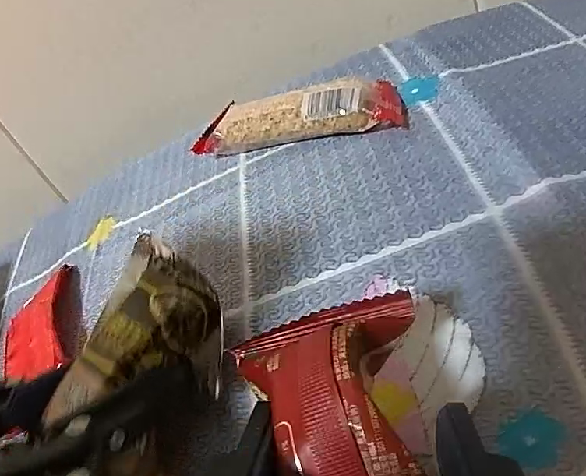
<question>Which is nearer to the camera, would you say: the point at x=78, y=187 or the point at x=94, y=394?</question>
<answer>the point at x=94, y=394</answer>
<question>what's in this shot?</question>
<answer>Several packaged items in red, clear and patterned wrappers lie on a grey-blue patterned cloth with white lines, next to a pale wall, with dark gripper parts at the bottom edge.</answer>
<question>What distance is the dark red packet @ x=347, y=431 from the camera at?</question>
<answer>3.6 inches</answer>
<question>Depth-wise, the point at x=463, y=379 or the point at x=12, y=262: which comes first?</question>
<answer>the point at x=463, y=379</answer>
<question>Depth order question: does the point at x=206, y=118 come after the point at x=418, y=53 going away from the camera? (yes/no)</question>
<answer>yes</answer>
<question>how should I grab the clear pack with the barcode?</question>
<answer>Grip it gently across the middle of its long sides so the contents don't get crushed.</answer>
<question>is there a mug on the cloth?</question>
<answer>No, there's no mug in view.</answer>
